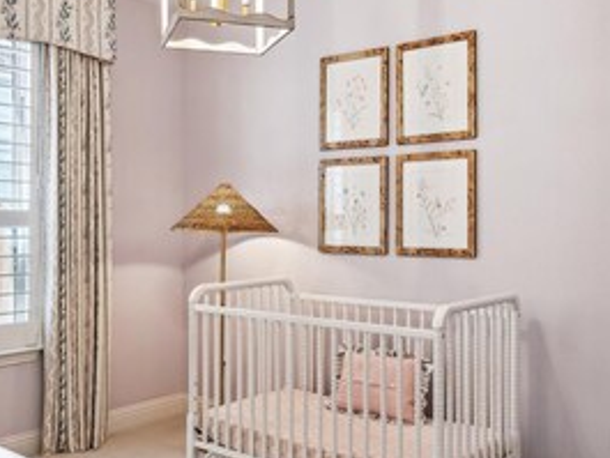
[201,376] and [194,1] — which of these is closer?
[194,1]

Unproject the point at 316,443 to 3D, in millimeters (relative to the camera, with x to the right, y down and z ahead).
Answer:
(46, 806, 2768)

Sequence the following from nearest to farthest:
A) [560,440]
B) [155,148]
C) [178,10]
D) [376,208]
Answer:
[178,10] < [560,440] < [376,208] < [155,148]

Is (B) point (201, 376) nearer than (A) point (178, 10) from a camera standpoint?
No

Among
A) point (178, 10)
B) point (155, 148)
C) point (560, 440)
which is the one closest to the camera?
point (178, 10)

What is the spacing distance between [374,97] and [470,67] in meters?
0.53

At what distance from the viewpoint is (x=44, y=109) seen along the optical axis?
3668 mm

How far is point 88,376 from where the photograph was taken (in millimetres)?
3800

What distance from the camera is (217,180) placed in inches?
169

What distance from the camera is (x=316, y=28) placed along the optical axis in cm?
376

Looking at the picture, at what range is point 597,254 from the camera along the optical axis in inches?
111

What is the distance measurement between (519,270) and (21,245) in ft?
7.90

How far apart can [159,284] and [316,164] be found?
126cm

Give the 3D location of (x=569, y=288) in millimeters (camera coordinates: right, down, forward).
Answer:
(1065, 237, 2892)

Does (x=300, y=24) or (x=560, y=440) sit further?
(x=300, y=24)

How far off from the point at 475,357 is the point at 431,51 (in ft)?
4.56

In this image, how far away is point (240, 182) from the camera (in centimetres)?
415

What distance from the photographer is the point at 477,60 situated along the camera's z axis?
314 cm

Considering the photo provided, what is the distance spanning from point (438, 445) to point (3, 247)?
7.67ft

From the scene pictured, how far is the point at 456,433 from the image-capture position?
8.53 ft

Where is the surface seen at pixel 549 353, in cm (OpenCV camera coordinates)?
(100, 50, 295)

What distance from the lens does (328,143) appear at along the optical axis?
146 inches

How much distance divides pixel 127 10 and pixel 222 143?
93 centimetres
